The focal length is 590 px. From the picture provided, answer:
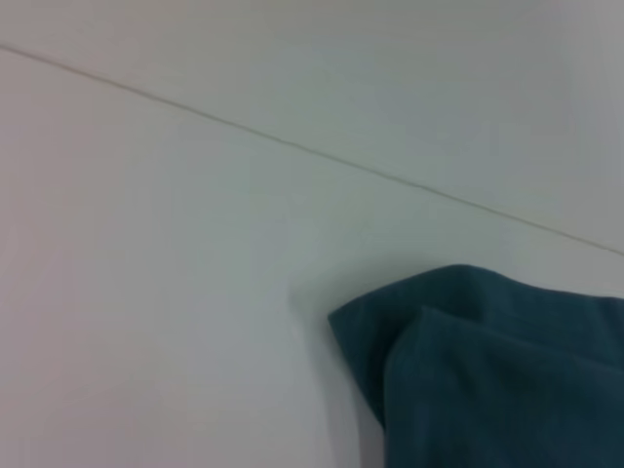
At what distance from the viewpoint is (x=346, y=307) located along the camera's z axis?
9.54 inches

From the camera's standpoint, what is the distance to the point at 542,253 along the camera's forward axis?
12.74 inches

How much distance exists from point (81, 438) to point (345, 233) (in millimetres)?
142

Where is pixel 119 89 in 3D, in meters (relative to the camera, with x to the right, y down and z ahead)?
(-0.084, -0.068, 0.272)

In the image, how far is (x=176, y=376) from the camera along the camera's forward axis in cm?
20.2

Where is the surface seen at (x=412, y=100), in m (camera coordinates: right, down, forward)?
(0.066, -0.084, 0.365)

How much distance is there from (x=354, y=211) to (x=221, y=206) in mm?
67

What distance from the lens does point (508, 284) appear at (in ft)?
0.962

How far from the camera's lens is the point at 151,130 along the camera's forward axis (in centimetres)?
26.5

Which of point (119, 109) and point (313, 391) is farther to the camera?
point (119, 109)

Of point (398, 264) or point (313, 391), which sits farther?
point (398, 264)

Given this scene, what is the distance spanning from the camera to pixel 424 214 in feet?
0.998

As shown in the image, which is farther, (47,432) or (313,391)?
(313,391)

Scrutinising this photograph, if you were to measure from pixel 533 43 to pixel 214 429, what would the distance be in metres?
0.427

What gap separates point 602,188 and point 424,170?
143mm

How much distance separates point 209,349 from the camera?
212 mm

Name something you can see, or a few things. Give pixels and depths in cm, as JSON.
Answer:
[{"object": "shirt", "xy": [488, 370], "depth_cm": 23.5}]

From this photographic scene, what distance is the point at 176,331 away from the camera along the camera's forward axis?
0.694 ft
